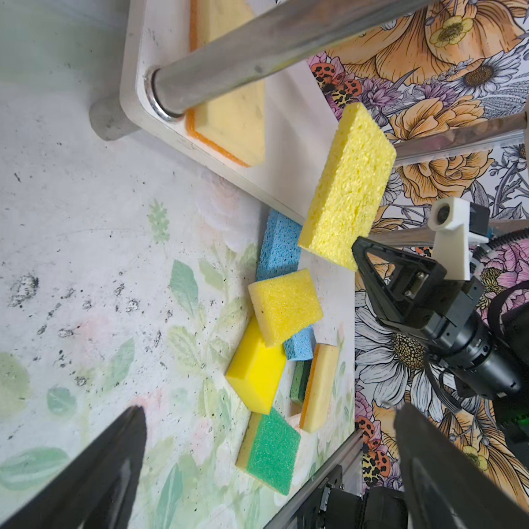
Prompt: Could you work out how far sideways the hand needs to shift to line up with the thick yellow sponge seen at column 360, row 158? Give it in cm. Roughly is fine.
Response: 8 cm to the right, more or less.

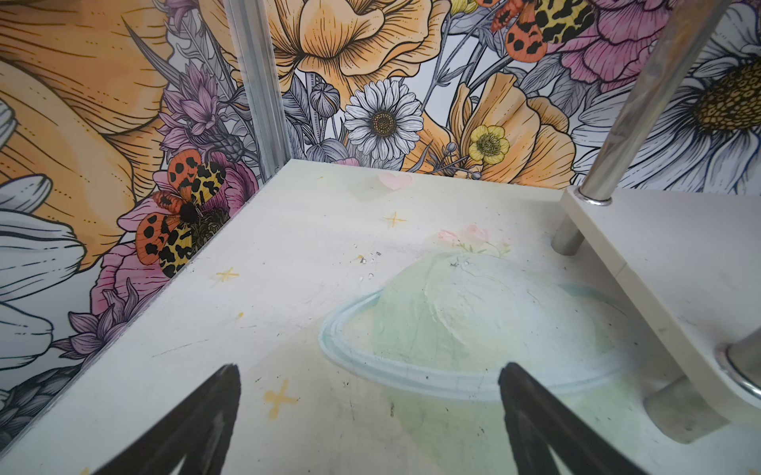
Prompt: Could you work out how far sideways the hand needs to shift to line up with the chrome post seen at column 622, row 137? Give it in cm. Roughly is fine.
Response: 20 cm to the right, more or less.

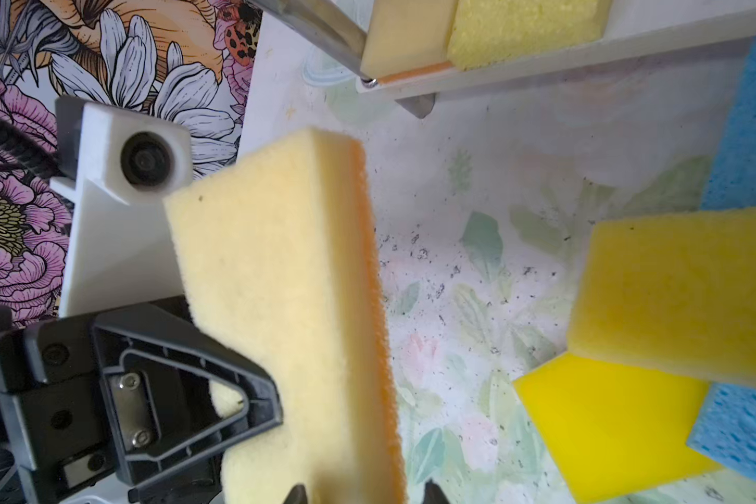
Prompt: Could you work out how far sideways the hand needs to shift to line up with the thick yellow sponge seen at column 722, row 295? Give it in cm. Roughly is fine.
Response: 15 cm to the right, more or less.

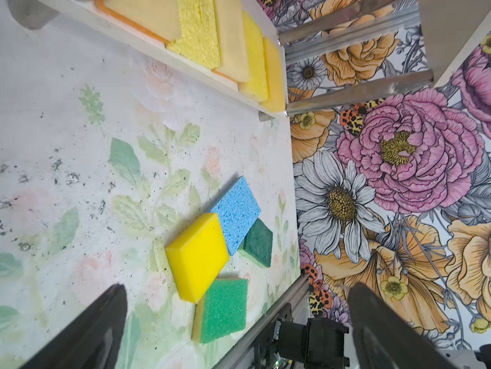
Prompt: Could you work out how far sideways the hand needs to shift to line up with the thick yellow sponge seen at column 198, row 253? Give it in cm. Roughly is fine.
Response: 5 cm to the left, more or less.

